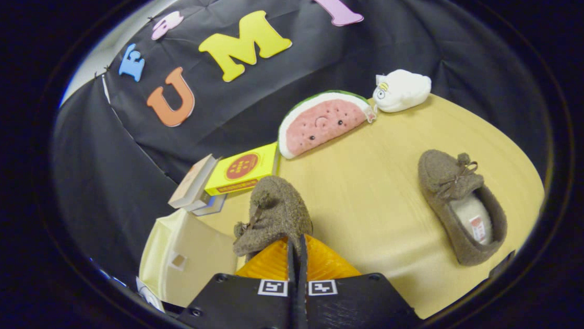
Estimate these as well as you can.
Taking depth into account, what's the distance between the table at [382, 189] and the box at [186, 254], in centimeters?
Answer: Estimated: 38.3 cm.
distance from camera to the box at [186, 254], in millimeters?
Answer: The camera is 208 mm from the box at [186, 254].
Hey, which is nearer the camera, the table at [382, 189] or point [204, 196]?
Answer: It's the table at [382, 189].
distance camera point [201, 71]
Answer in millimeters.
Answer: Around 583 mm.
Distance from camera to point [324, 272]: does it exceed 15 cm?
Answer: no
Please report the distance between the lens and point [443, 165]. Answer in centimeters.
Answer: About 16.4 cm.
